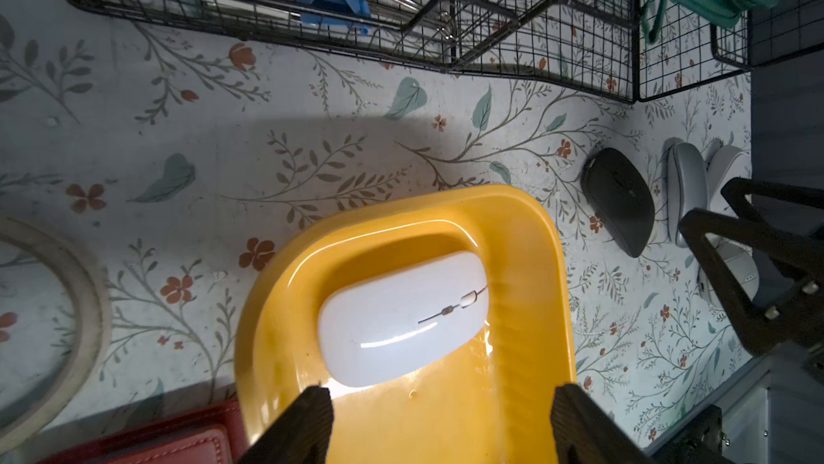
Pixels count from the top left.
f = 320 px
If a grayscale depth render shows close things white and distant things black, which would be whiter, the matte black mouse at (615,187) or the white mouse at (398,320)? the white mouse
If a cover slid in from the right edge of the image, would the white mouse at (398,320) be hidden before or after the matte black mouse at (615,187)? after
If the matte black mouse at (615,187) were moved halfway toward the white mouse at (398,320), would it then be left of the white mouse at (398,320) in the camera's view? no
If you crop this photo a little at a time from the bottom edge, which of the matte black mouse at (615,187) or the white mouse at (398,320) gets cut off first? the white mouse
